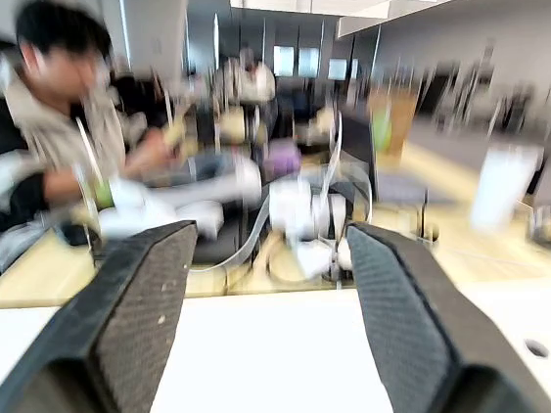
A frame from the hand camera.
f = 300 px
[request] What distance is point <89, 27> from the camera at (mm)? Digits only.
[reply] 770
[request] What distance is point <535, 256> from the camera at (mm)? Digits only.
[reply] 575
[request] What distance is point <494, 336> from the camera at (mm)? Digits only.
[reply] 50
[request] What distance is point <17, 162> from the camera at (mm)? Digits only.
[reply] 716
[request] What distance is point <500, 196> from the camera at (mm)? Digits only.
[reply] 648
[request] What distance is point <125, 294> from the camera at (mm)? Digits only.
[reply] 60
